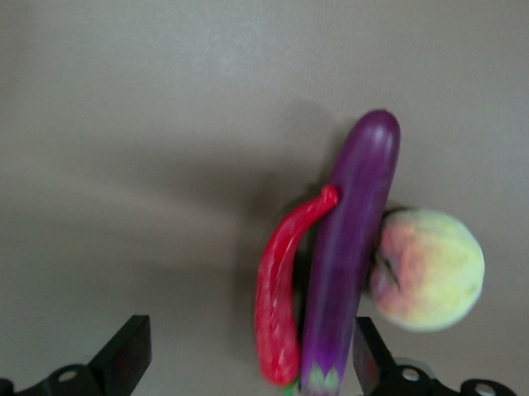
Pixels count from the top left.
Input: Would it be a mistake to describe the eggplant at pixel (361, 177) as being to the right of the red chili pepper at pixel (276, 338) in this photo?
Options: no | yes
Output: no
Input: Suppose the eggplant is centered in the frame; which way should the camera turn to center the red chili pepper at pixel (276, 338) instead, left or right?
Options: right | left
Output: left
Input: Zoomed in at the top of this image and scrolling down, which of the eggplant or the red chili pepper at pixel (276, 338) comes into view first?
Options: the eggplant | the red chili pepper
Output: the eggplant
